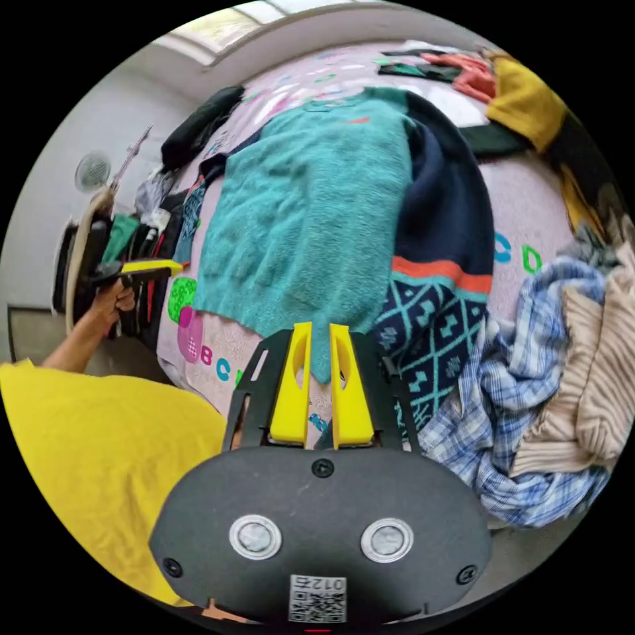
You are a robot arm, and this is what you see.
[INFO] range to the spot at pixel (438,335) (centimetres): 15.3
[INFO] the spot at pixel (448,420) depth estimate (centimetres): 13.9
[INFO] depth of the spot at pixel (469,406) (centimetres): 12.4
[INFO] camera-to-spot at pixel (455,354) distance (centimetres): 13.9
